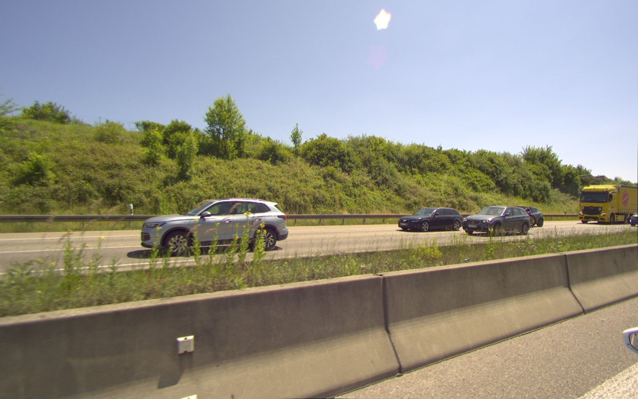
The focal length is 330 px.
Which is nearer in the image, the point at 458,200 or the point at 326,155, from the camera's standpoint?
the point at 326,155

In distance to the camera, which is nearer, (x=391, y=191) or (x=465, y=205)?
(x=391, y=191)

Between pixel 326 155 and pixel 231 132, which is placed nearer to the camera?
pixel 231 132

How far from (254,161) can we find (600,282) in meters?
28.8

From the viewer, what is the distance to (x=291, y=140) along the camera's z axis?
36490 mm

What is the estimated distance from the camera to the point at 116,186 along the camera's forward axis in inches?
830

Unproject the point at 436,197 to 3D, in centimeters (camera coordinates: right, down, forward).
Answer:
(1279, -54, 3642)

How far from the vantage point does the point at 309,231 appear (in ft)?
55.6

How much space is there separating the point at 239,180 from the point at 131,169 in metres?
7.53

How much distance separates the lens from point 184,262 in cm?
362

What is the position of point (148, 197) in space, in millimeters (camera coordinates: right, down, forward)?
(-11286, -282, 21343)

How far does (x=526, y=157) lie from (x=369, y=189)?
4104 centimetres

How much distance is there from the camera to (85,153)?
22.8m

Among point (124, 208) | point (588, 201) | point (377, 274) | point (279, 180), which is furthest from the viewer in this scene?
point (588, 201)

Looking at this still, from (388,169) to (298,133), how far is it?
1078 centimetres

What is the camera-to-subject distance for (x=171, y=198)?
71.7ft

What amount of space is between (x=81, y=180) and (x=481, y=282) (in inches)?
946

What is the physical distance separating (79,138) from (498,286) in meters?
31.3

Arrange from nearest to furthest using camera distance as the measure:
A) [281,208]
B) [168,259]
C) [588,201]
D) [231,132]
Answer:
[168,259]
[281,208]
[231,132]
[588,201]

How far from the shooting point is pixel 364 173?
33.7m

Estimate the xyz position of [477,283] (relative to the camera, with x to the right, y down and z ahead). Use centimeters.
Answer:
(182, 91, 381)

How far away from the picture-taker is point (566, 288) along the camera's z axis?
4.73 metres

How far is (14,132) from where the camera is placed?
73.3 ft
